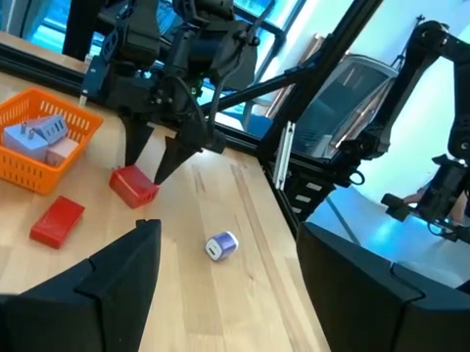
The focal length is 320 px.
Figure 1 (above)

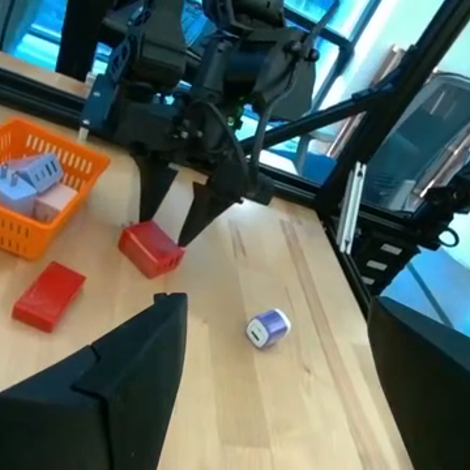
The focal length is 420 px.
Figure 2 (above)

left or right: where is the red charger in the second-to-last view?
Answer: Left.
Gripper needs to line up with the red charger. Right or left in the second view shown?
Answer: Left.
